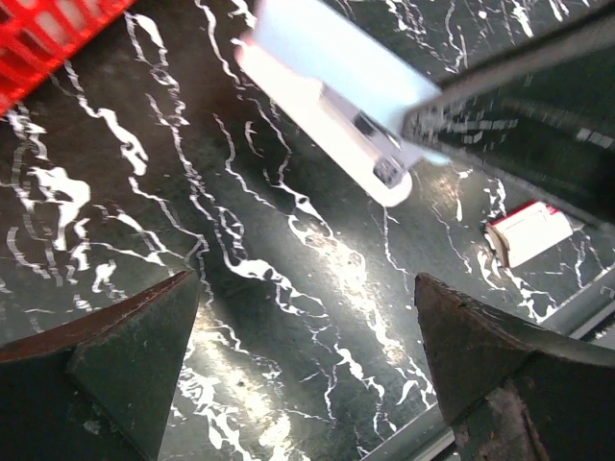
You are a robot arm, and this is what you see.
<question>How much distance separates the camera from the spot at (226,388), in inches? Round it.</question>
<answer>Around 11 inches.</answer>
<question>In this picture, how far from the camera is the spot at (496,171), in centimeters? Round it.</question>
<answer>Around 13 centimeters.</answer>
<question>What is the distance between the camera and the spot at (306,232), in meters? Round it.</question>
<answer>Around 0.29 meters.</answer>
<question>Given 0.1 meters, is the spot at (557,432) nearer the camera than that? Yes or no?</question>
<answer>Yes.</answer>
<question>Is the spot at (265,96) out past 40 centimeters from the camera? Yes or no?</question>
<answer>No.</answer>
